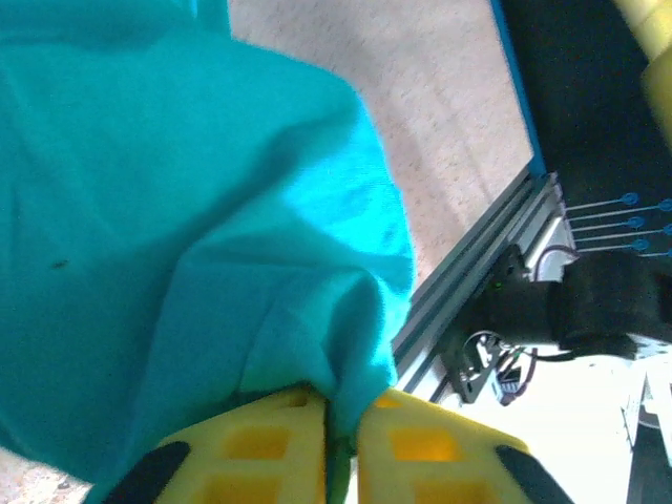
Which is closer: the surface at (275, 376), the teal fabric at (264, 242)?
It looks like the surface at (275, 376) is nearer.
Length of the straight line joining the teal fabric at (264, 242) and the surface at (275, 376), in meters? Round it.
Somewhere around 0.04 meters.
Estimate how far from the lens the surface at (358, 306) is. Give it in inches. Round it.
3 inches.
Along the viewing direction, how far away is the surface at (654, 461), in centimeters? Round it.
About 90 centimeters.
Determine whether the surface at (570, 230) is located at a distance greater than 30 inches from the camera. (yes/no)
no
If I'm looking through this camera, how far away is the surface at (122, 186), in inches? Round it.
Depth: 5 inches.
